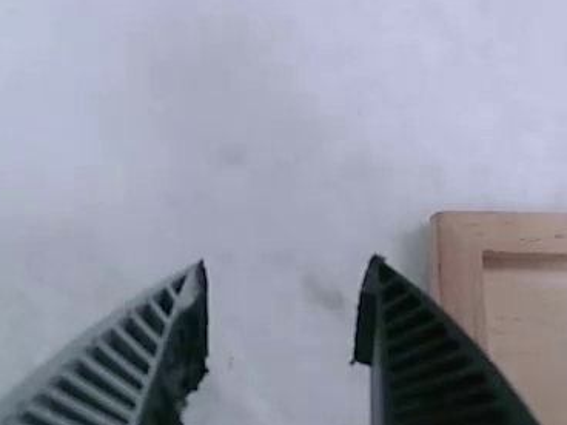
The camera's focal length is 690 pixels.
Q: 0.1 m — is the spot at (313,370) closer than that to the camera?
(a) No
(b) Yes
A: (a)
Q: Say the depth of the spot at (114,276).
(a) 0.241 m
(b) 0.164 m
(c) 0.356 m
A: (b)
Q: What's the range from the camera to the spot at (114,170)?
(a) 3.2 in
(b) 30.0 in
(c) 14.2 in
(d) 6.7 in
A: (d)
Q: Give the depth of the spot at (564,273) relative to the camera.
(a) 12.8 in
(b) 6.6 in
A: (b)
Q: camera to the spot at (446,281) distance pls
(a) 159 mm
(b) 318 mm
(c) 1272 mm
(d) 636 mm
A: (a)
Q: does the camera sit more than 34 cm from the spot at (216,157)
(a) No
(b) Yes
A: (a)
